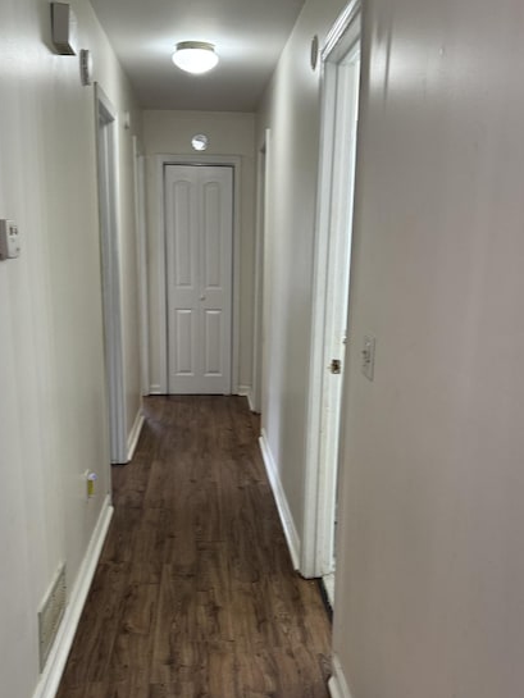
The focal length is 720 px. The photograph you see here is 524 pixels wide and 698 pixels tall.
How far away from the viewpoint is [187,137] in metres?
6.11

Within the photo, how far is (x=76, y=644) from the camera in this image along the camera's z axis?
8.09 feet

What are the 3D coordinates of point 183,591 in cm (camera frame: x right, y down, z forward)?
(-32, 101, 289)

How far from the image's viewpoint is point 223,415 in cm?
576

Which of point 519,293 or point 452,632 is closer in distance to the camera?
point 519,293

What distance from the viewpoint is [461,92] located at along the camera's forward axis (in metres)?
1.26

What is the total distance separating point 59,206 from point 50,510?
1031 mm

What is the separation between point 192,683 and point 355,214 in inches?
62.3

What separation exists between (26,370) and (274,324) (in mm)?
2362

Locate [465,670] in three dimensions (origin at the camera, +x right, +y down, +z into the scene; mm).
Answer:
(330, 520, 1111)

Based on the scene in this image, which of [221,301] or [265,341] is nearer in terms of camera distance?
[265,341]

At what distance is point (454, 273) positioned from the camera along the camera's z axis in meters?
1.26

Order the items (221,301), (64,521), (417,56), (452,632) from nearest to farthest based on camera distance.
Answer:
1. (452,632)
2. (417,56)
3. (64,521)
4. (221,301)

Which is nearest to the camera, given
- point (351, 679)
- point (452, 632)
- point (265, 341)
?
point (452, 632)

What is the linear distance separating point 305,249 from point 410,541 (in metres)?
1.81

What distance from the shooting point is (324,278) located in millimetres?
2761

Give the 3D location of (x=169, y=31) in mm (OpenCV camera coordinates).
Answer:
(-450, -1539, 3669)

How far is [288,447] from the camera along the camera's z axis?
3.56 m

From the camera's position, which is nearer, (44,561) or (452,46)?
(452,46)

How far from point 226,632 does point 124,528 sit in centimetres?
107

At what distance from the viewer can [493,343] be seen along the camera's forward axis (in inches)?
42.0

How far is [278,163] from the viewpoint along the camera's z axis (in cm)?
431

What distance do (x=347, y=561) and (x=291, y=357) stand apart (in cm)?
151
